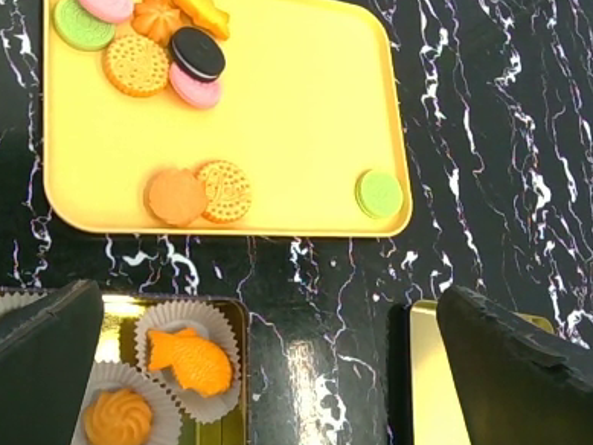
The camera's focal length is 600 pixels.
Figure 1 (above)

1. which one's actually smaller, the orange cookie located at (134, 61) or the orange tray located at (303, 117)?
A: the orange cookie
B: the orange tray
A: the orange cookie
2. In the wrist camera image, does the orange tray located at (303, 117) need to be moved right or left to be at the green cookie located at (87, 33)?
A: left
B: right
A: left
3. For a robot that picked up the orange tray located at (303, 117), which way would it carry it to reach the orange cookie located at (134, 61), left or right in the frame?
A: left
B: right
A: left
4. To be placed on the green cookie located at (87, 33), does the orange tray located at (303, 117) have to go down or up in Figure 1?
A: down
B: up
B: up
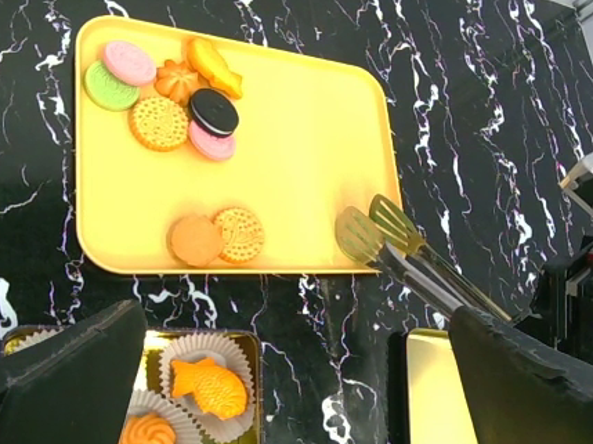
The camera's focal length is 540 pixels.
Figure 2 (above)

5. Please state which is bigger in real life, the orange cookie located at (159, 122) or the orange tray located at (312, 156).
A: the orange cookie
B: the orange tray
B: the orange tray
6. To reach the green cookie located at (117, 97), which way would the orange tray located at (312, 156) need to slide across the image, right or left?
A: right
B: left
B: left
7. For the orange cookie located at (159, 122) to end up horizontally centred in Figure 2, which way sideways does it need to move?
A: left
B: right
B: right
